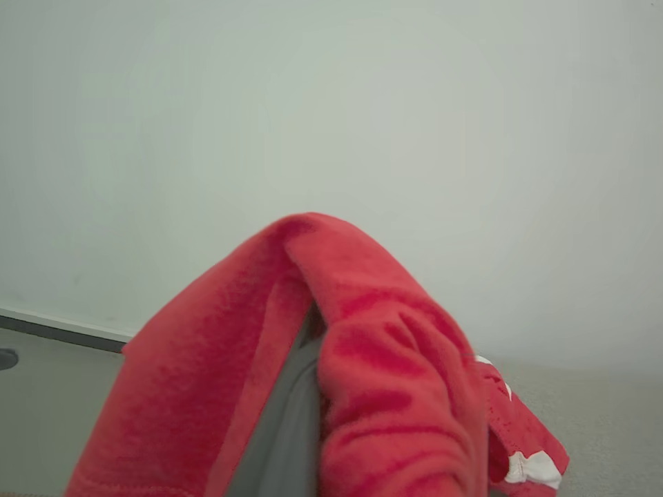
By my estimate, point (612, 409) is 40 centimetres from the camera.
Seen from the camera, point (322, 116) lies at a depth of 65 centimetres.
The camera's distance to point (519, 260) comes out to 69 centimetres.
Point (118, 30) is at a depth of 64 centimetres.
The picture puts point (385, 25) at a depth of 60 centimetres.
